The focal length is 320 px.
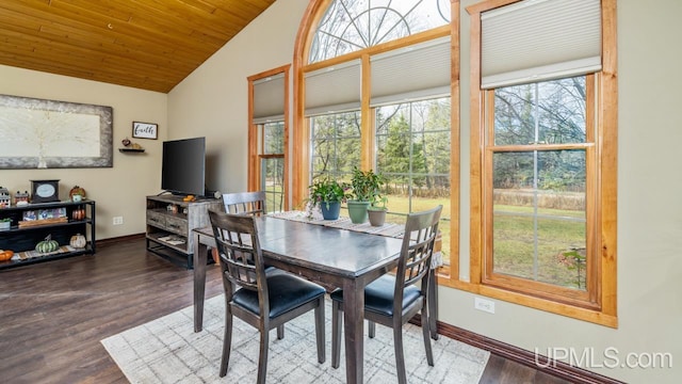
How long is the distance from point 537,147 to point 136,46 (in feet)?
14.8

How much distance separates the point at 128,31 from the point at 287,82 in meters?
1.92

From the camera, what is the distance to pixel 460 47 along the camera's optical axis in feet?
7.54

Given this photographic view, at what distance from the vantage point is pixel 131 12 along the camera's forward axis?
3408 millimetres

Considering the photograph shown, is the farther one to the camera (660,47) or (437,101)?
(437,101)

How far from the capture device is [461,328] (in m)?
2.32

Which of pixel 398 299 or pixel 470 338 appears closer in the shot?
pixel 398 299

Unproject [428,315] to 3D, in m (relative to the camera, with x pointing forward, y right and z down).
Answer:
(2.33, 0.63, 0.89)

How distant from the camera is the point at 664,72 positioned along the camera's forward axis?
165cm

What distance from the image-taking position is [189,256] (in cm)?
392

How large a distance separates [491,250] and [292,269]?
4.80 ft

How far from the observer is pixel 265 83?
3898mm

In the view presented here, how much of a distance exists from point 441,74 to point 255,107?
2424 millimetres

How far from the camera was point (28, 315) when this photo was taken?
103 inches

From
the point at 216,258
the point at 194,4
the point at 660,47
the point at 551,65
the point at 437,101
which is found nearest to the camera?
the point at 660,47

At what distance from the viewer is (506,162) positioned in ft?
7.28

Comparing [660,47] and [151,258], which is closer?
[660,47]

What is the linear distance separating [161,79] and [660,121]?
223 inches

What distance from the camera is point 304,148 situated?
3494 millimetres

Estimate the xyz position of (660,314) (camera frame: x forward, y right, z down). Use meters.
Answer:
(1.68, 1.66, 0.63)

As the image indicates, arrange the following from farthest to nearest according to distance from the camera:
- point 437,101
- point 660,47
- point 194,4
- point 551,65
point 194,4, point 437,101, point 551,65, point 660,47

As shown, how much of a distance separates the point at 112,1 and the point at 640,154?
4.48 m

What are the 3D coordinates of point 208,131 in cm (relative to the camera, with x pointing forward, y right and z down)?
(473, -194, -88)
